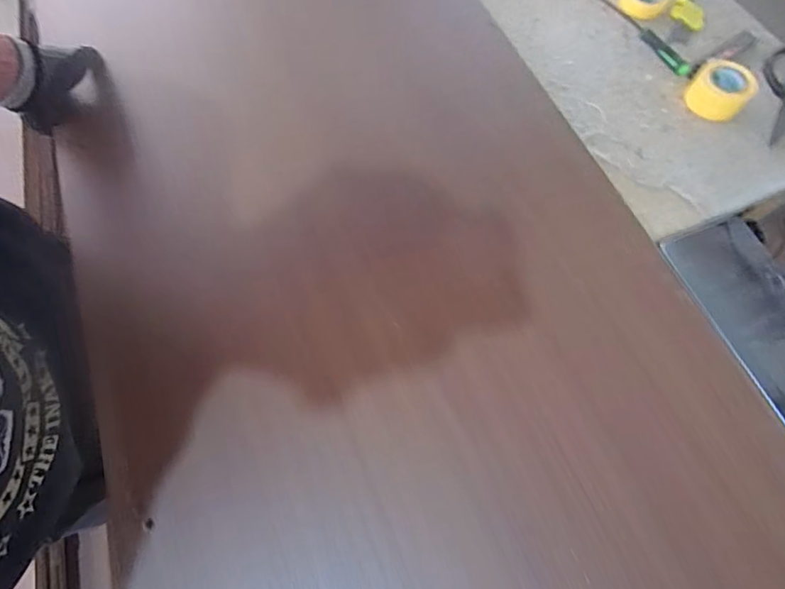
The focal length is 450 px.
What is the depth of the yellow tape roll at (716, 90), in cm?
55.7
